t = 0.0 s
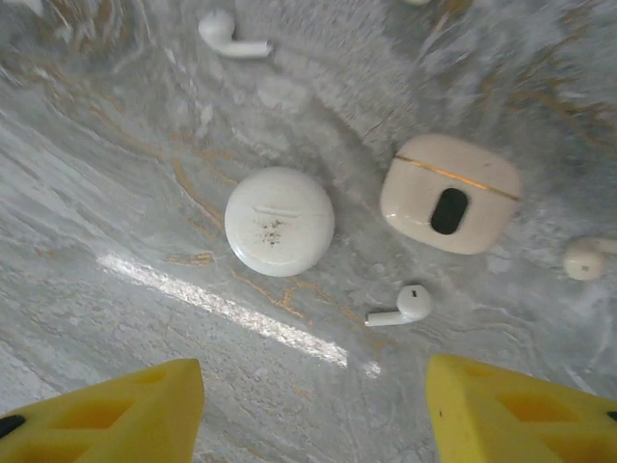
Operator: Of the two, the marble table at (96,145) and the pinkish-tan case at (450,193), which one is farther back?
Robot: marble table
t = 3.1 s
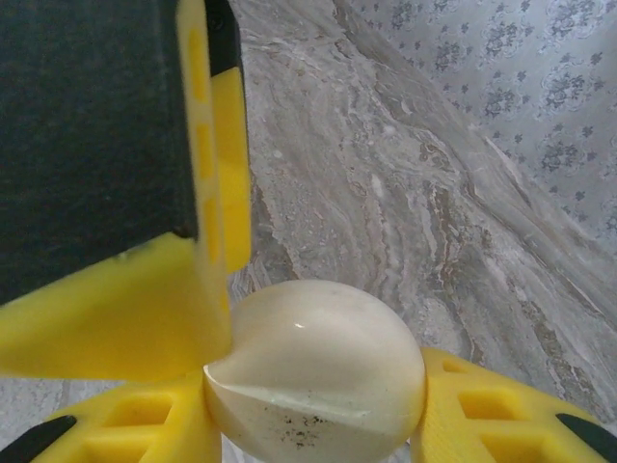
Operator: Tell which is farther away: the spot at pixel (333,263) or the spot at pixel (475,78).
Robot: spot at pixel (475,78)
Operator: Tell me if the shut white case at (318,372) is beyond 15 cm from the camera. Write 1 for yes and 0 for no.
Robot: 0
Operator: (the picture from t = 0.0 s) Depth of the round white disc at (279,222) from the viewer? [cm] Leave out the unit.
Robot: 16.2
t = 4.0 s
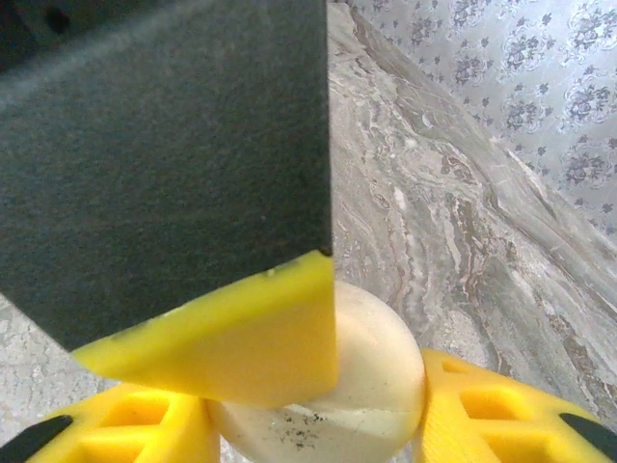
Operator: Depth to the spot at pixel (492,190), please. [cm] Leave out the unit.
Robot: 47.5
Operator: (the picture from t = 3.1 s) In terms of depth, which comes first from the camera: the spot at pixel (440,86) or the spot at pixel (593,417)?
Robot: spot at pixel (593,417)
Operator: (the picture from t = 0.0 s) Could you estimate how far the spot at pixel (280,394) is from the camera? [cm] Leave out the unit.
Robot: 19.9
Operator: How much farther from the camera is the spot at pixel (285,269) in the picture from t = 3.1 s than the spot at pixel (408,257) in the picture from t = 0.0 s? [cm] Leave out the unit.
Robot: 13.9
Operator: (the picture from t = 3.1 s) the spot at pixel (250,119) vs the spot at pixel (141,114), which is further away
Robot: spot at pixel (250,119)
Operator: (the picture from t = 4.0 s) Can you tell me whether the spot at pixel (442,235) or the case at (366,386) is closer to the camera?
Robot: case at (366,386)
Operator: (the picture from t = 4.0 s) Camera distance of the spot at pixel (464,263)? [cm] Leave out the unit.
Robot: 38.4
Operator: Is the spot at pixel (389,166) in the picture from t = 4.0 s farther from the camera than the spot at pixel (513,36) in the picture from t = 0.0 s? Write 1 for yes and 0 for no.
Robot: 1
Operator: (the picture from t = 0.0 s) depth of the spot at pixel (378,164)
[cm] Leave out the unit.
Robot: 17.2
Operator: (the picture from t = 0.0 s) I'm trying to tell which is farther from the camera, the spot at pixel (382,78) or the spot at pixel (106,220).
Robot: spot at pixel (106,220)
